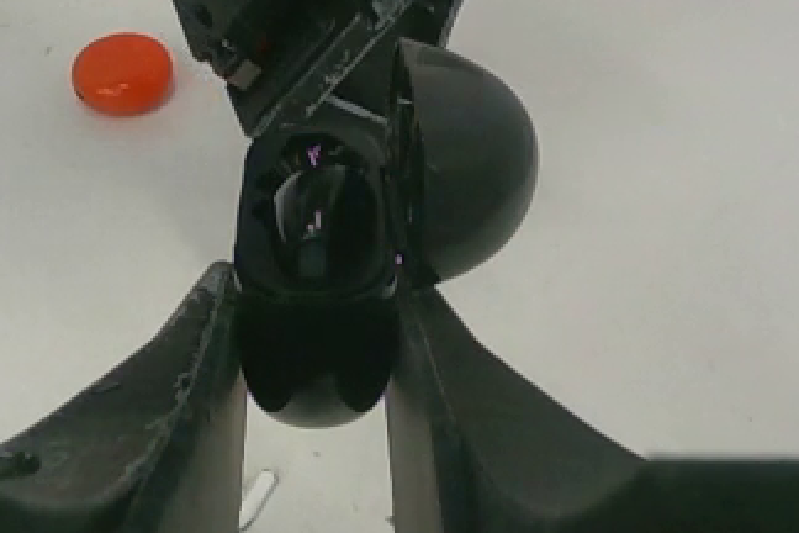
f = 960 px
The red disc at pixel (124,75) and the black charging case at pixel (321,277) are 14.1 inches apart.
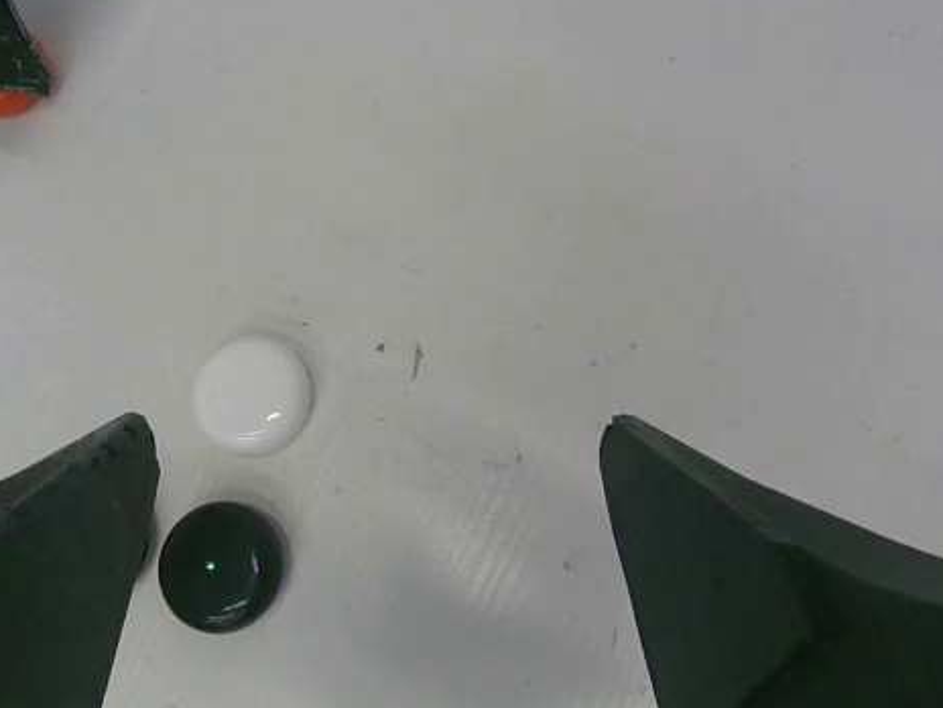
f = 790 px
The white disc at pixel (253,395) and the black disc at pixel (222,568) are 2.6 inches apart.
